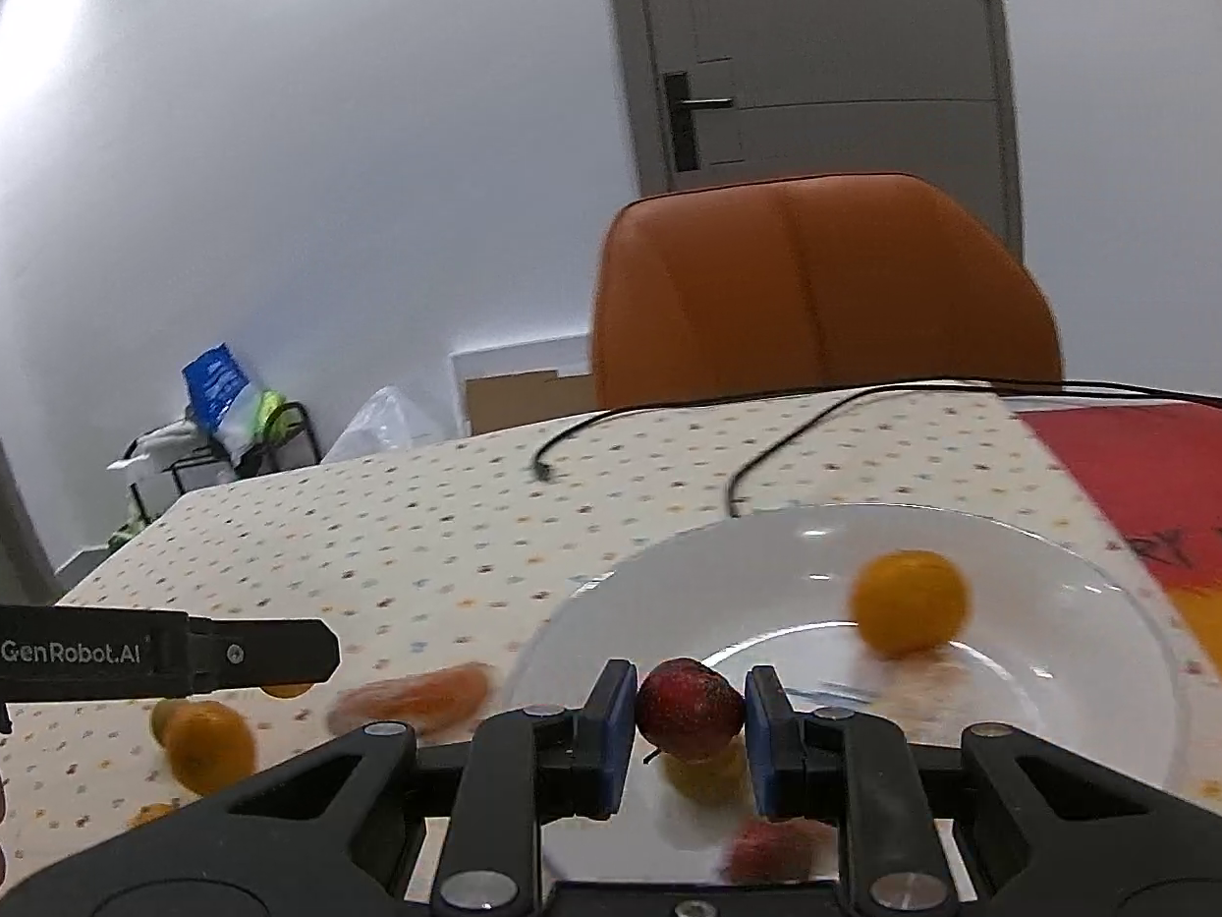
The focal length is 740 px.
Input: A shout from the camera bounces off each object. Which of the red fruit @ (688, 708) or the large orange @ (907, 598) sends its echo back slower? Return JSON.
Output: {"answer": "the large orange"}
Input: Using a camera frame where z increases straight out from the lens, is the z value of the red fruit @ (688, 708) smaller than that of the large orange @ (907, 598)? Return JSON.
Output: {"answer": "yes"}
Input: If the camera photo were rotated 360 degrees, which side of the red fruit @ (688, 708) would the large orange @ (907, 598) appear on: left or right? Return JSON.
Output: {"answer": "right"}
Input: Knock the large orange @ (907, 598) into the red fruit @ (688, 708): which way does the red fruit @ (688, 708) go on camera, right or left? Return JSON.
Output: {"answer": "left"}
